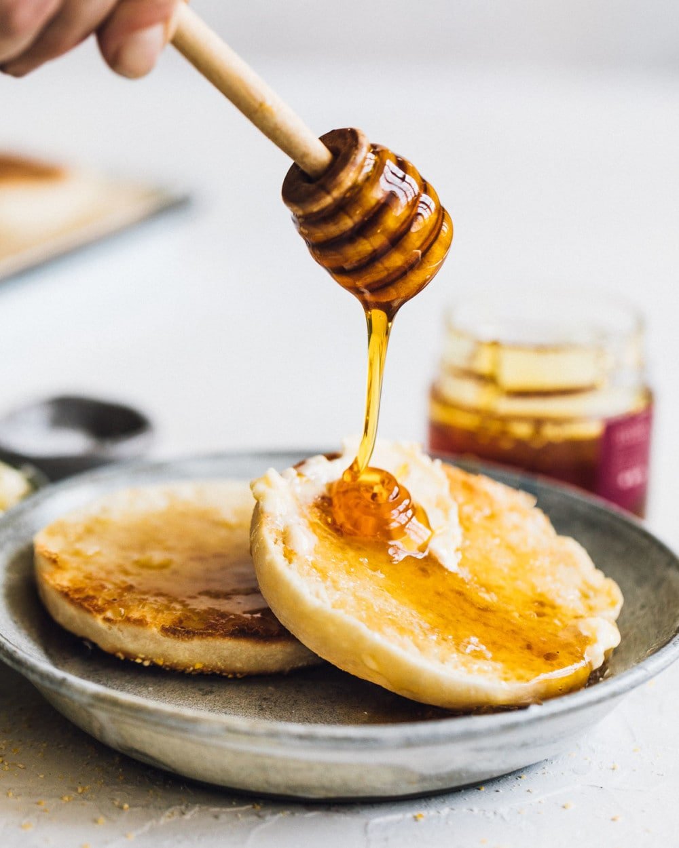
[INFO] closest to lens, the buttered english muffin half at pixel (437, 595) or the glass honey jar at pixel (547, 391): The buttered english muffin half.
[INFO] depth gap the spot at (515, 380) vs the spot at (341, 142): 0.141 m.
[INFO] the spot at (195, 508) distance from lens: 0.453 m.
[INFO] the glass honey jar at pixel (547, 391) distance from the buttered english muffin half at pixel (437, 595): 0.147 m.
